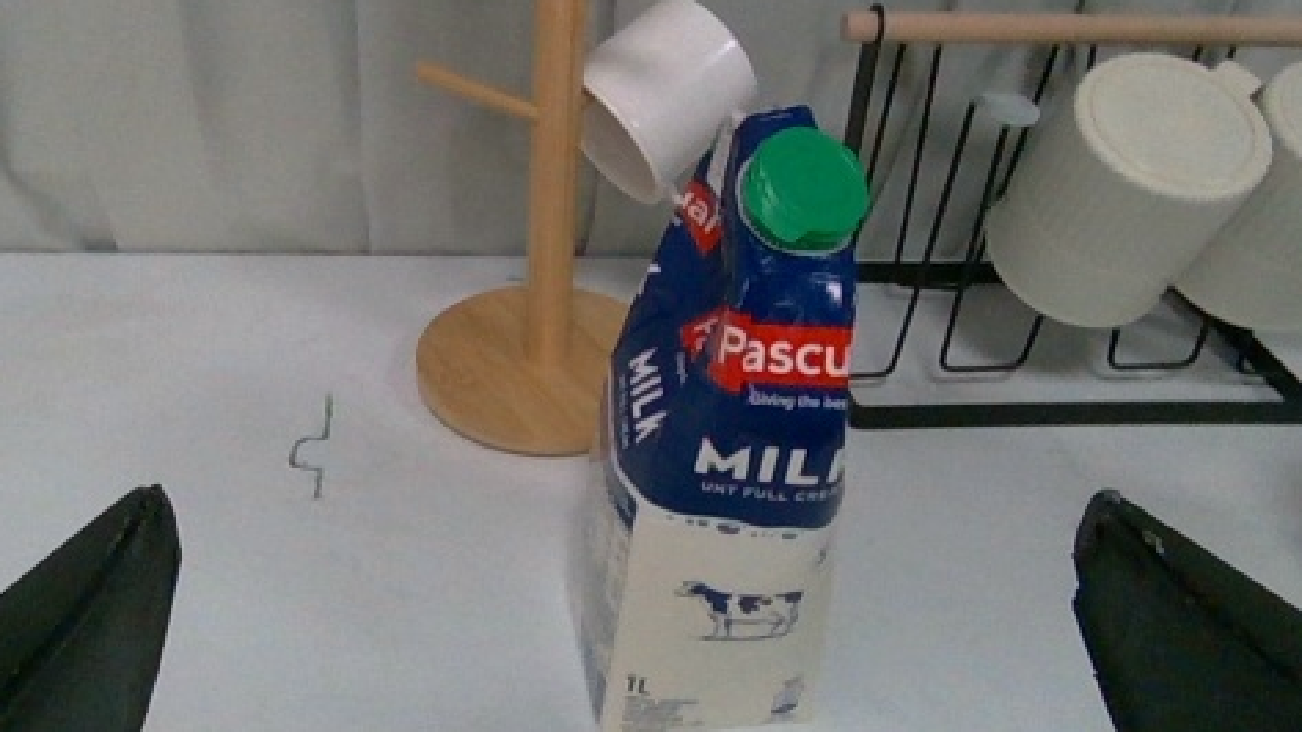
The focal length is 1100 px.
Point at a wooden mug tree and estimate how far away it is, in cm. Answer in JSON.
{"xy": [510, 367], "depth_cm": 52.5}
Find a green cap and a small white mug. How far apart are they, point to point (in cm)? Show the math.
Green cap: at (802, 188), depth ≈ 27.2 cm
Small white mug: at (1132, 174), depth ≈ 41.3 cm
Difference across the image ≈ 16.5 cm
Depth difference = 41.3 − 27.2 = 14.1 cm
Total distance = √(difference across the image² + depth difference²) = √(16.5² + 14.1²) = 21.7 cm
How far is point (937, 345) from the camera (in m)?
0.565
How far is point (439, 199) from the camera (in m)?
0.604
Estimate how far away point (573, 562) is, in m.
0.437
